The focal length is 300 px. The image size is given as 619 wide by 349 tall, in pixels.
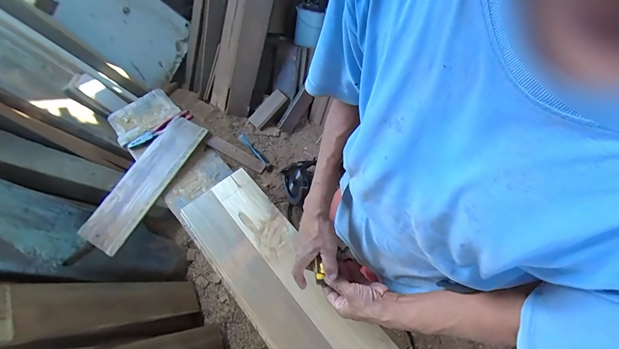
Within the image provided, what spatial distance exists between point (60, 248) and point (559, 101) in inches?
38.76

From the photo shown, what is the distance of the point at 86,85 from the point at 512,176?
50.94 inches

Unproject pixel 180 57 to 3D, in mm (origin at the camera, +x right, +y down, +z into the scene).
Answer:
(-679, -618, 1566)

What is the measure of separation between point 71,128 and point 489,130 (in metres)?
1.20

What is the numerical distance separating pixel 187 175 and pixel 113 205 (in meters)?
0.19

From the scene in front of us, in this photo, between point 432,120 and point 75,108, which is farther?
point 75,108

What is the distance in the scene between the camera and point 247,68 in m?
1.49

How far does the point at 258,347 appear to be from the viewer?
1.00m

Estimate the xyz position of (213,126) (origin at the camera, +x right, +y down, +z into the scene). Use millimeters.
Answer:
(-493, -247, 1520)

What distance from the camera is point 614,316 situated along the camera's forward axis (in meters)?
0.23

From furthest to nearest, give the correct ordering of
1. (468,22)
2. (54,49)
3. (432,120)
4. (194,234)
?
(54,49) > (194,234) > (432,120) > (468,22)

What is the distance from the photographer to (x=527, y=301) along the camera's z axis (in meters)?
0.34

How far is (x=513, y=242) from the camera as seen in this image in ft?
0.79

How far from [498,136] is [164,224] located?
120.8cm

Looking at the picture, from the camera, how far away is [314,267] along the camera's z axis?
1.818 feet

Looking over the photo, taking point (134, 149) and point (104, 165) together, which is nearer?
point (134, 149)

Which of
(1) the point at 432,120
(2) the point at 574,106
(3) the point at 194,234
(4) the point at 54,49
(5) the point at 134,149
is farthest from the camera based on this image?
(4) the point at 54,49

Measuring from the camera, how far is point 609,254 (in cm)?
19.2

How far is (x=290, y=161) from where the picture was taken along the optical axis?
1538 millimetres

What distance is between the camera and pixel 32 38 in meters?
0.89

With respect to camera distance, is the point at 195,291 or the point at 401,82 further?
the point at 195,291

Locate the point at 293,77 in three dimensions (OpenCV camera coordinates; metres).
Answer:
(-0.087, -0.514, 1.577)

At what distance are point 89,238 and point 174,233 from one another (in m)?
0.48
